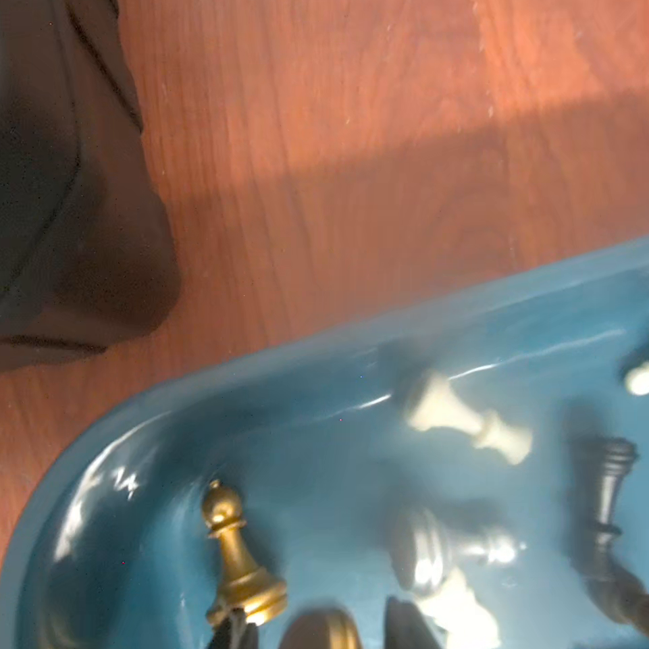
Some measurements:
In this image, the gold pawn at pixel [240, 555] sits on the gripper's left.
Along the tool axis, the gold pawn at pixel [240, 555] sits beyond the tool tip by 3.8 cm.
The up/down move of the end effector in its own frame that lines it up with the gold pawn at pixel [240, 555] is 2.8 cm down.
